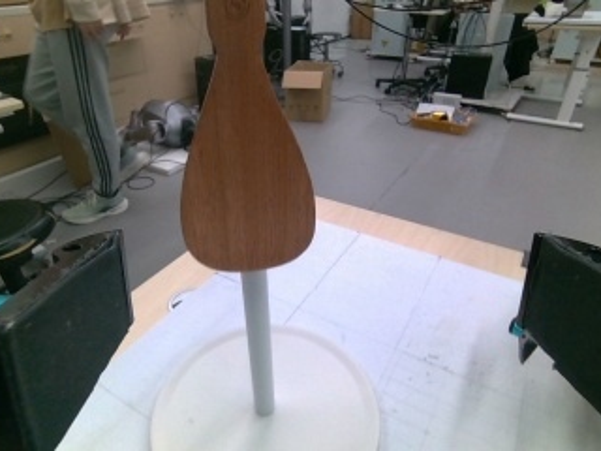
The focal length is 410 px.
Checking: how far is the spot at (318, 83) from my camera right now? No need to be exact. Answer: 9 ft
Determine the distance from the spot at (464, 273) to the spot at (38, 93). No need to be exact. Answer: 6 ft
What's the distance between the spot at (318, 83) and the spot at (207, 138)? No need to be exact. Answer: 9 ft
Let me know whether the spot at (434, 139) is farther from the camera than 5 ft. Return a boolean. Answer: true
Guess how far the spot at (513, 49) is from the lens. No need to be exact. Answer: 12 ft
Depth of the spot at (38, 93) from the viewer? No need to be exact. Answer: 5 ft
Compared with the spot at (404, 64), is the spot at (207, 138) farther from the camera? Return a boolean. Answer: false
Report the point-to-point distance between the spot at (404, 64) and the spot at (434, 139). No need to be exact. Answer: 6 ft
